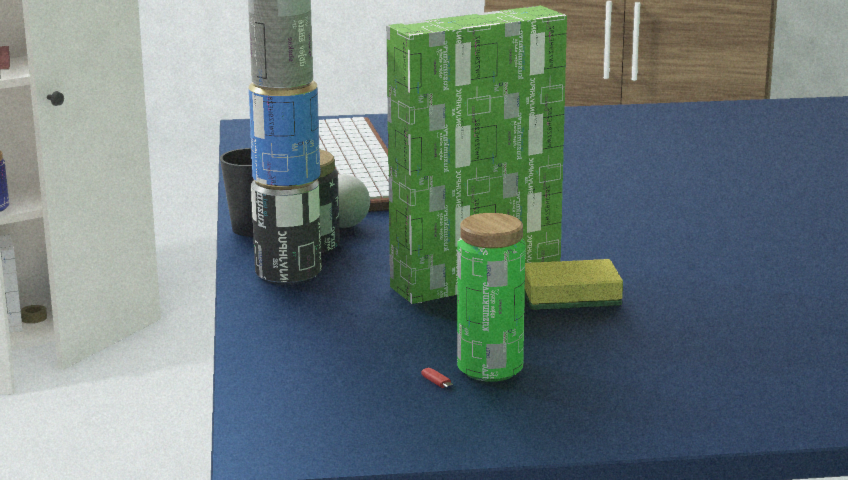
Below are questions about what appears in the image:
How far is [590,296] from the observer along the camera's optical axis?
5.571 ft

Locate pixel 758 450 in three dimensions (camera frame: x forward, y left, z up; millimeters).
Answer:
(1408, -293, -185)

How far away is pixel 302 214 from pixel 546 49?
12.47 inches

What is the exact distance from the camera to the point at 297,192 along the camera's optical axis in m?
1.73

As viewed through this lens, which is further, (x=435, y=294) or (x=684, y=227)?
(x=684, y=227)

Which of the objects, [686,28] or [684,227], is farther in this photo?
[686,28]

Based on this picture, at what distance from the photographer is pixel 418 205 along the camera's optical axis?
5.501 feet

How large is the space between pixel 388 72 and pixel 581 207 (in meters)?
0.42

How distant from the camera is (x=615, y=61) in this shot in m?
3.45

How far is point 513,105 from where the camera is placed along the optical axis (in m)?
1.69

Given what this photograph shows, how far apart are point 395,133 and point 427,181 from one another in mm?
61

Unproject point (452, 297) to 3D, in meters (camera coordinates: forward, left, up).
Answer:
(1.731, -0.031, -0.062)

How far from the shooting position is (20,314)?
3.27 m

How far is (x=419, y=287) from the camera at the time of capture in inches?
67.33

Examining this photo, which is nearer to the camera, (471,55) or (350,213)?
(471,55)

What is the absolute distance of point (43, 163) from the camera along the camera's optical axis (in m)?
2.99

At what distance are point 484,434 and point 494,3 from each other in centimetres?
214.8
